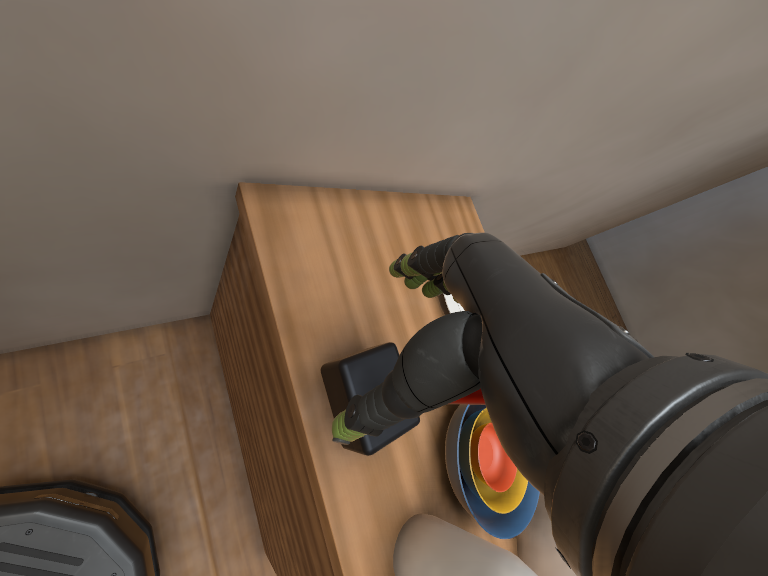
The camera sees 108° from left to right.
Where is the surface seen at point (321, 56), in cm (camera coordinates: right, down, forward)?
(-5.3, -19.7, 23.9)

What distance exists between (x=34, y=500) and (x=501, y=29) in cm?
99.4

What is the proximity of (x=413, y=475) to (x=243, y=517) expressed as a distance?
2.552 feet

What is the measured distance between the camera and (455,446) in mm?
356

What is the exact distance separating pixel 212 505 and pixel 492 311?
1072 millimetres

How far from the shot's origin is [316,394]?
331 mm

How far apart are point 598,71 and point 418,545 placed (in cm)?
62.3

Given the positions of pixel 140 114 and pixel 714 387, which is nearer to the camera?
pixel 714 387

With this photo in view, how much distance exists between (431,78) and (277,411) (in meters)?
0.491

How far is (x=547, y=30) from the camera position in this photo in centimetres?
28.7

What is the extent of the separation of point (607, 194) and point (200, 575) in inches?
71.65

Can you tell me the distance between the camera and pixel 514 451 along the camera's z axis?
0.074 meters

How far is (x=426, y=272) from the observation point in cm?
17.6

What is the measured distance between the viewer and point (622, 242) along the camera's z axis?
9.909 feet

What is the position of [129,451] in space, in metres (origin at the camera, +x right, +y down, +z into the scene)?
(-0.672, 0.432, 0.743)

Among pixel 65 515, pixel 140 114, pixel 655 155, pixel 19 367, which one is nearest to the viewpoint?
pixel 140 114

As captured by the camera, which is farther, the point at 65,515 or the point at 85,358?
the point at 85,358

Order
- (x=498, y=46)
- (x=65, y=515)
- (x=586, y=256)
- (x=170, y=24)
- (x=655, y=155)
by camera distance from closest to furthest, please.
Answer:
(x=170, y=24) < (x=498, y=46) < (x=65, y=515) < (x=655, y=155) < (x=586, y=256)

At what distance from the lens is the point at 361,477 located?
330 mm

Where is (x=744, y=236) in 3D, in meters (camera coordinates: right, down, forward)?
(3.066, -0.438, 2.393)

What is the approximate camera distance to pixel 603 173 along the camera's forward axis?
0.827 metres

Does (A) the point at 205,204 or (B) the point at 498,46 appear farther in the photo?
(A) the point at 205,204

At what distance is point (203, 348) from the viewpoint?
0.902 meters
